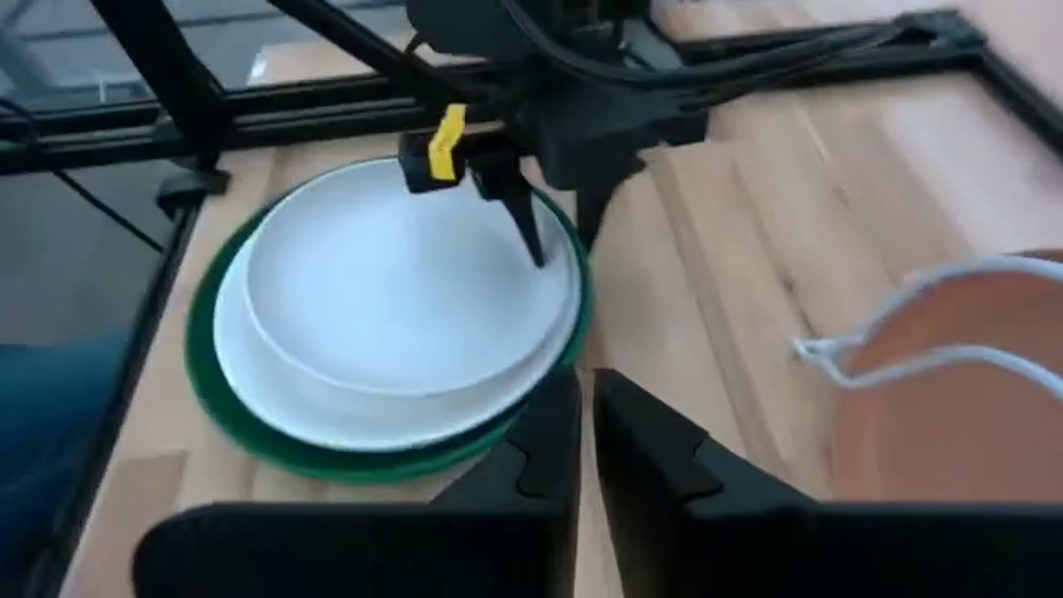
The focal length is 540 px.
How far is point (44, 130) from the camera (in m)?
0.517
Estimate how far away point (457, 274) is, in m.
0.353
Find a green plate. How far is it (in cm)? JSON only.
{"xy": [356, 467], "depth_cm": 27.5}
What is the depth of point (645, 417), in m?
0.081
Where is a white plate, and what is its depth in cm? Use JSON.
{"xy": [404, 301], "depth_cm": 34.3}
